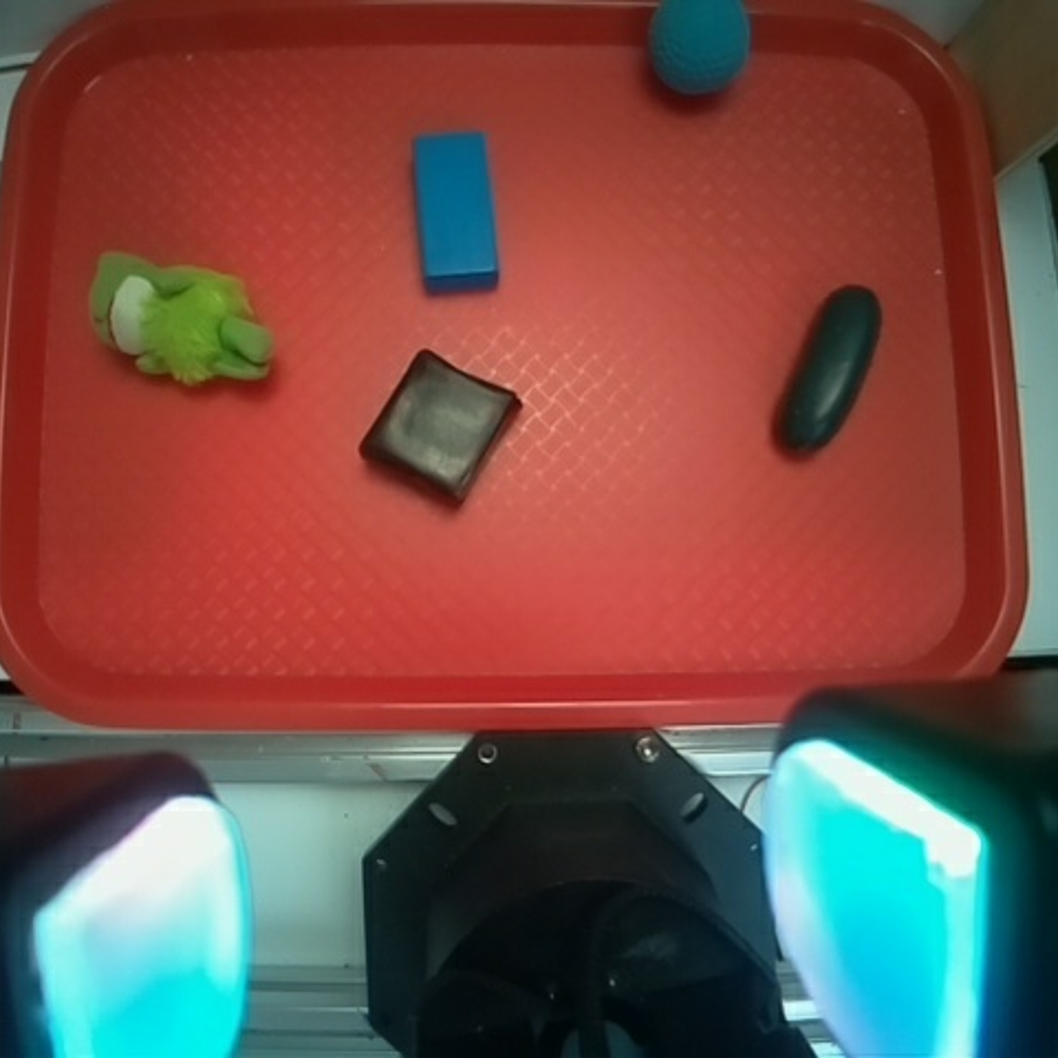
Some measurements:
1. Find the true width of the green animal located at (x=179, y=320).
3.9 cm
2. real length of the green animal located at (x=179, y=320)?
6.6 cm
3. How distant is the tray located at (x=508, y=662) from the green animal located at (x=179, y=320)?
16.8 cm
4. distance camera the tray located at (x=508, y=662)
27.3 cm
